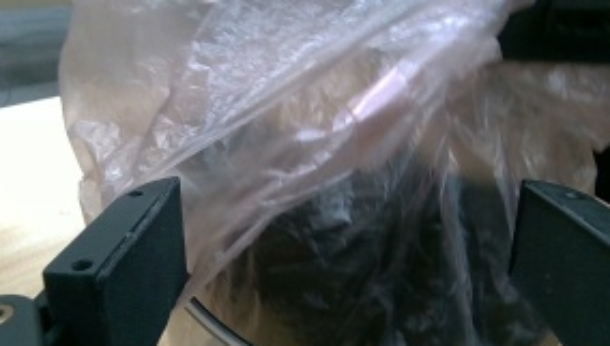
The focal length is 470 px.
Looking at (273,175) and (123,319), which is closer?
(123,319)

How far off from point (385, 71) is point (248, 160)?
40 mm

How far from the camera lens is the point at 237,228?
0.328 feet

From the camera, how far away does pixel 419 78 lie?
113 millimetres

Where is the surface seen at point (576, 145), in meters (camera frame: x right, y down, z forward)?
(0.075, -0.008, 0.128)

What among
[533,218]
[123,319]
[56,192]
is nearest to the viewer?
[123,319]

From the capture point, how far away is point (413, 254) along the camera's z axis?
0.451 feet

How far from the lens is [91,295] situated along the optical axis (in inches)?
2.43

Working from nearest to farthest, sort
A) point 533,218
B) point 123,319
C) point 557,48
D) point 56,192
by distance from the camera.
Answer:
1. point 123,319
2. point 533,218
3. point 557,48
4. point 56,192

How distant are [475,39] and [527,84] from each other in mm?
21

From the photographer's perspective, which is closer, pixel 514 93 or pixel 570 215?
pixel 570 215

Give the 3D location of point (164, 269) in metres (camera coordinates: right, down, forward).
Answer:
(-0.025, 0.017, 0.084)

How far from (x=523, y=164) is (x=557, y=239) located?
54mm

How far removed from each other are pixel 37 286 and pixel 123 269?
0.911ft

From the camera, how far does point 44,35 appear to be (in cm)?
198.3

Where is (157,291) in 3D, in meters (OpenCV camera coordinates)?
(-0.026, 0.021, 0.081)

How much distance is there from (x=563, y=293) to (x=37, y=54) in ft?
7.002

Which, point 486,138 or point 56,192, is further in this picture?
point 56,192

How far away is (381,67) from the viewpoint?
4.51 inches

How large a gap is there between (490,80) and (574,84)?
2.0 cm

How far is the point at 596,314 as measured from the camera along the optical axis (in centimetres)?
7.1

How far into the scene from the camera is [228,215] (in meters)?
0.102

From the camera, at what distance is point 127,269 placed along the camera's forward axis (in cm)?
6.9
